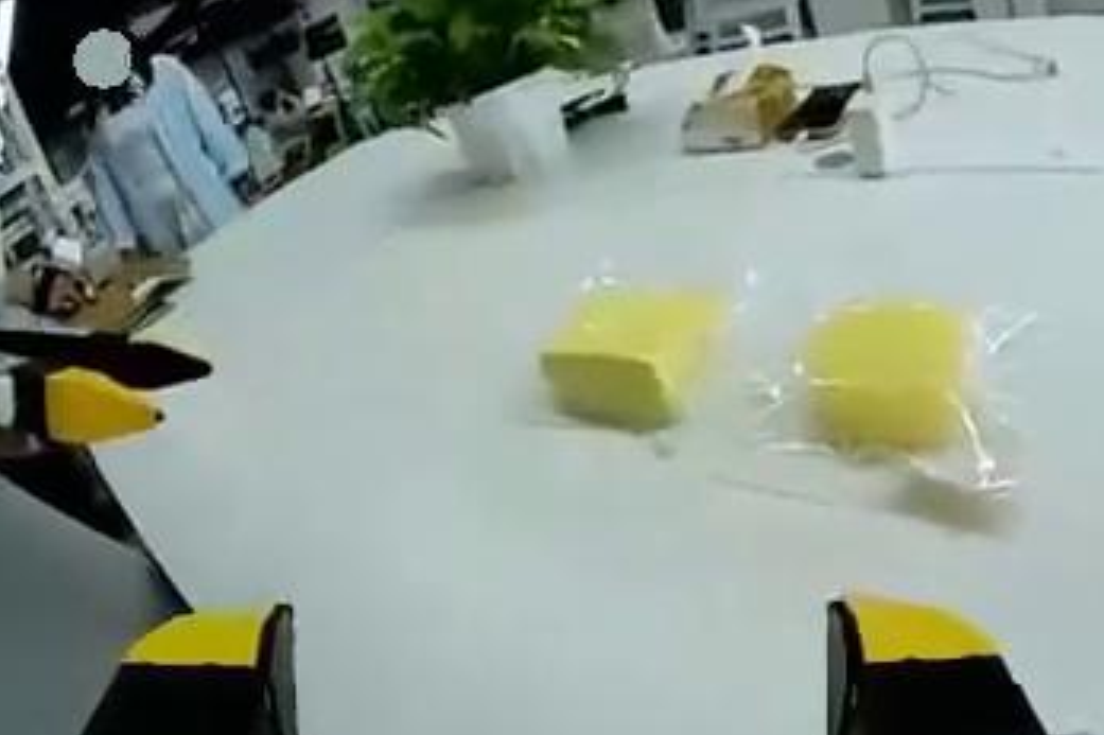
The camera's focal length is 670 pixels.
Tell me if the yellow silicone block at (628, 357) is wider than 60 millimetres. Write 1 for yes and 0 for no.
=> 1
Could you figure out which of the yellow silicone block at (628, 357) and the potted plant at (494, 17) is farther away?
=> the potted plant
